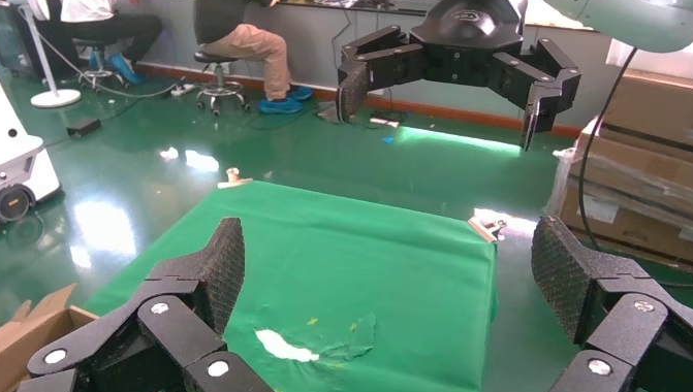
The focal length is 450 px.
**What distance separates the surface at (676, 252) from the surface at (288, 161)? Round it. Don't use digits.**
Two hundred two centimetres.

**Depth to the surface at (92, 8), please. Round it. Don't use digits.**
Three hundred sixty-two centimetres.

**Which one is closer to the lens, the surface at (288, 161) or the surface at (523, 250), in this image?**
The surface at (523, 250).

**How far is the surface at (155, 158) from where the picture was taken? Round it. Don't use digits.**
Two hundred seventy-four centimetres.

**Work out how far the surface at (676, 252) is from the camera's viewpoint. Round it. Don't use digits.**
One hundred eighty-five centimetres.

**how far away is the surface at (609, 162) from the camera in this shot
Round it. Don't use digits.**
One hundred eighty-one centimetres.

